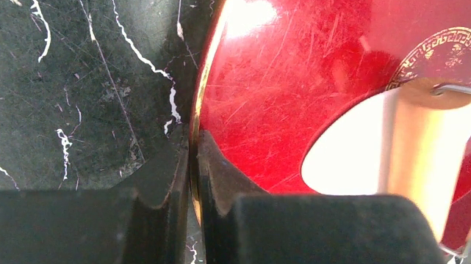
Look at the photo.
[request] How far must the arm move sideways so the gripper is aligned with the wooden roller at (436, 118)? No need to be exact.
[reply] 5 in to the right
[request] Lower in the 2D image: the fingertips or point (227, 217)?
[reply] point (227, 217)
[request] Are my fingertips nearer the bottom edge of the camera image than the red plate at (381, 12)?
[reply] yes
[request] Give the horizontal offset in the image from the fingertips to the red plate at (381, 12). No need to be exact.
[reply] 3 in to the right
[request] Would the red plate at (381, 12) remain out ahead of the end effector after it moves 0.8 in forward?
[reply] yes
